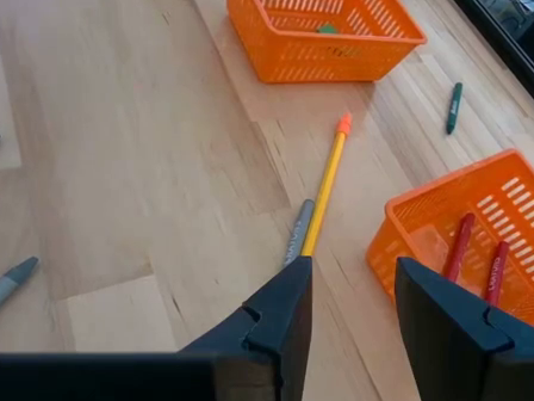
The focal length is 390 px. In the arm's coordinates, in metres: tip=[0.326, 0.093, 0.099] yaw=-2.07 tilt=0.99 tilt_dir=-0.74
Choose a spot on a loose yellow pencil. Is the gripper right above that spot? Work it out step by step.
Loose yellow pencil: pixel (326, 192)
Spot straight below the gripper: (264, 358)
Offset right in the picture ≈ 0.032 m
Offset up in the picture ≈ 0.112 m
Picture right, in the arm's axes = (cos(yaw), sin(yaw)) = (cos(-2.07), sin(-2.07)) = (-0.479, -0.878)
Picture up, in the arm's axes = (-sin(yaw), cos(yaw)) = (0.878, -0.479)
Move = offset right × picture right + offset up × picture up = 0.032 × (-0.479, -0.878) + 0.112 × (0.878, -0.479) = (0.083, -0.082) m
Goal = tip + move = (0.326, 0.093) + (0.083, -0.082) = (0.409, 0.011) m
Distance to move = √(0.083² + (-0.082)²) = 0.117 m
Lined up (within 0.02 m)? 0.117 ≥ 0.02, so no
